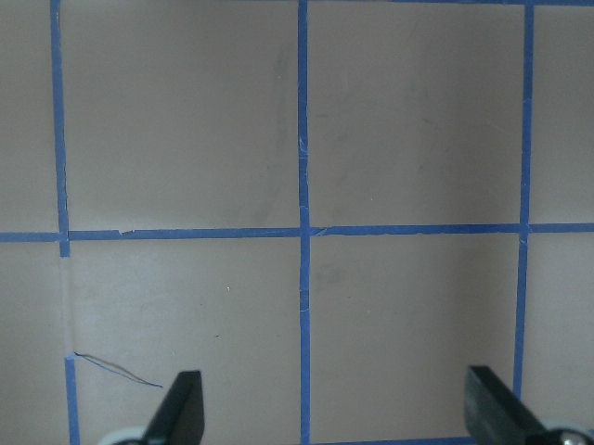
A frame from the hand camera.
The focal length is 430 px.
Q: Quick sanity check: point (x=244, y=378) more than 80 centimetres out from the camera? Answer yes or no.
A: No.
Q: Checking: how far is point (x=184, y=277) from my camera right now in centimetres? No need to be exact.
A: About 45 centimetres from the camera.
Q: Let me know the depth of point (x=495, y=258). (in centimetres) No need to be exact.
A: Its depth is about 47 centimetres.
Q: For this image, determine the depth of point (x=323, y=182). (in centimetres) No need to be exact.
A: 45 centimetres from the camera.
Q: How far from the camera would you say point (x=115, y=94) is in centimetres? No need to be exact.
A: I'd say 43 centimetres.
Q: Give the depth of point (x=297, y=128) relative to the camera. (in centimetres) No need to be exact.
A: Somewhere near 44 centimetres.
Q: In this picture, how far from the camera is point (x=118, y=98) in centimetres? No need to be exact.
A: The camera is 43 centimetres from point (x=118, y=98).
